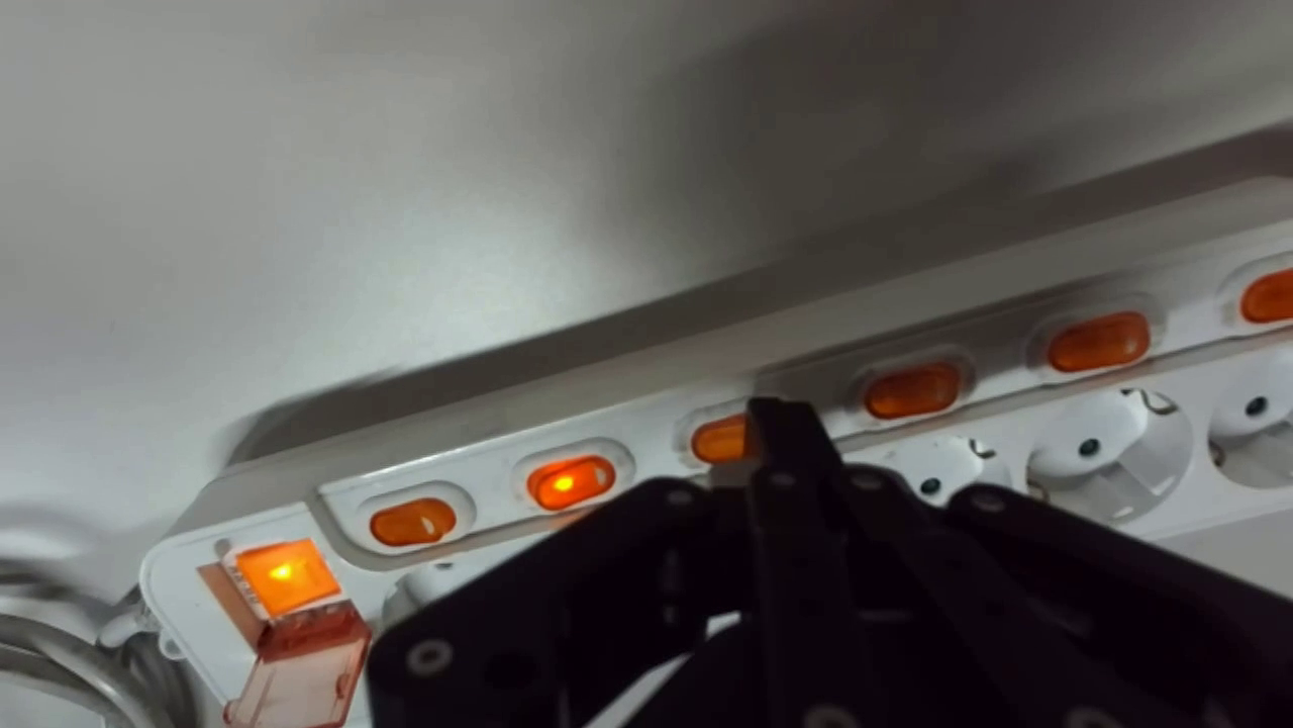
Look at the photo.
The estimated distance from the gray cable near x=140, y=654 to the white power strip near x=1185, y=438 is 0.311 meters.
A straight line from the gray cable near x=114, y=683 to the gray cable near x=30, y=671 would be 0.022 meters long.
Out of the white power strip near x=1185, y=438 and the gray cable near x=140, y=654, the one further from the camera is the gray cable.
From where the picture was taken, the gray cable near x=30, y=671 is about 0.223 meters away.
